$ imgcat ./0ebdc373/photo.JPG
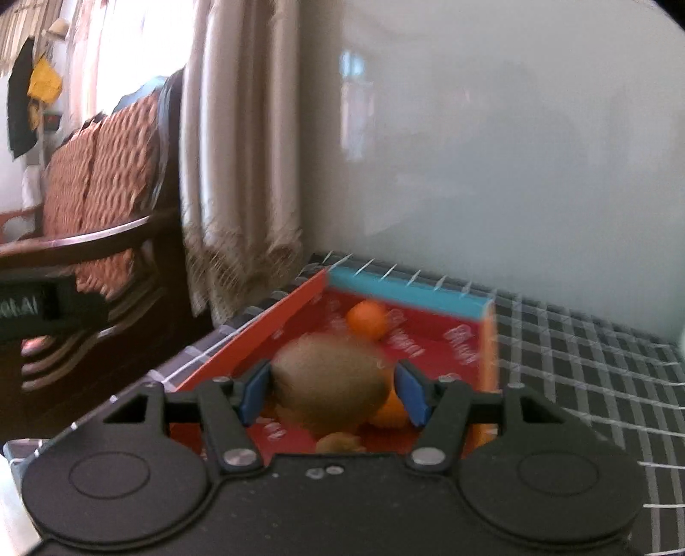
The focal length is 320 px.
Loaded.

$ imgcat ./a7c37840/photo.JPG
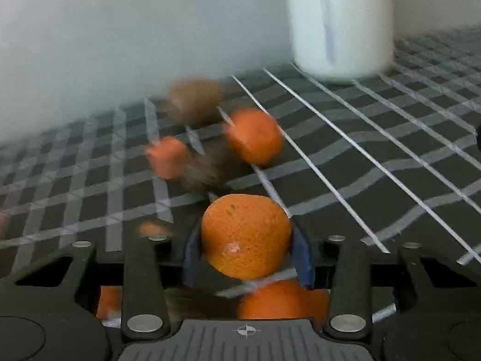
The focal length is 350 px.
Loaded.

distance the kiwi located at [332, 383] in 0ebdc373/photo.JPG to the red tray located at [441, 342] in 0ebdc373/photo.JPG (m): 0.204
